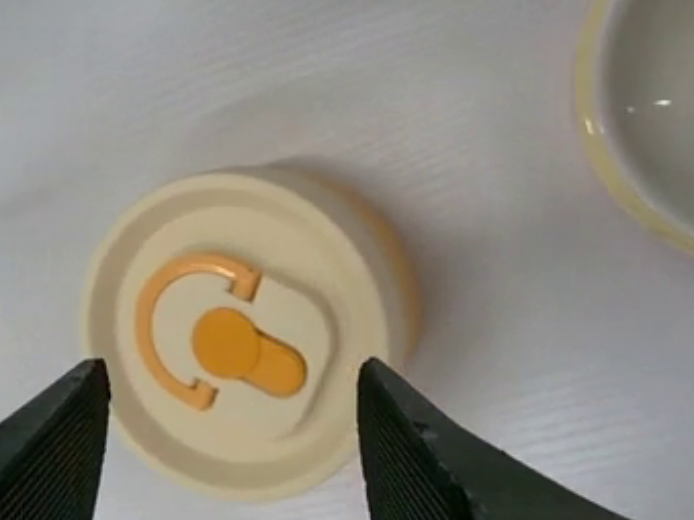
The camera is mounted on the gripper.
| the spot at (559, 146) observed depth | 30.3 cm |
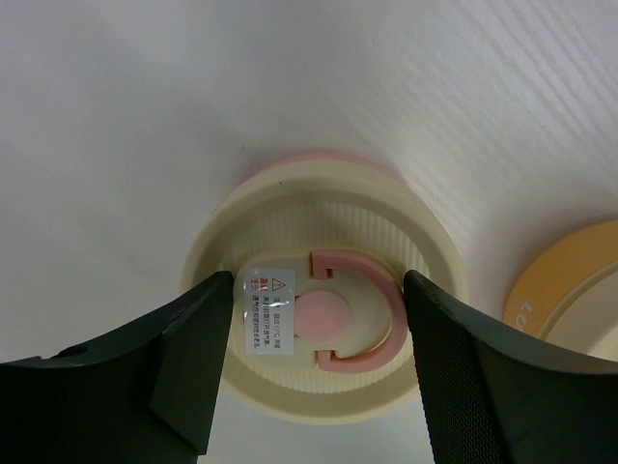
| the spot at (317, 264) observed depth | 13.6 cm |
